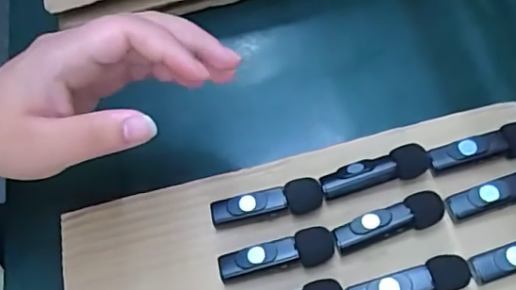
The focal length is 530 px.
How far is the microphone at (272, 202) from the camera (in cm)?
31.8
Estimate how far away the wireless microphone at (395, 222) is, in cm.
30.1
